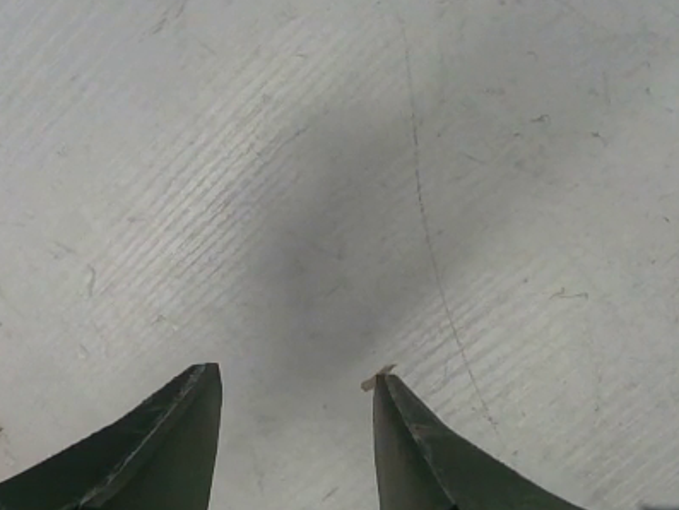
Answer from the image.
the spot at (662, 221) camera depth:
20.3 centimetres
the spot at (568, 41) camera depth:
19.5 centimetres
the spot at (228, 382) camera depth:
20.9 centimetres
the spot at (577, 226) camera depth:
20.3 centimetres
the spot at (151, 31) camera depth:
19.3 centimetres
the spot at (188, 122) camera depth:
19.7 centimetres
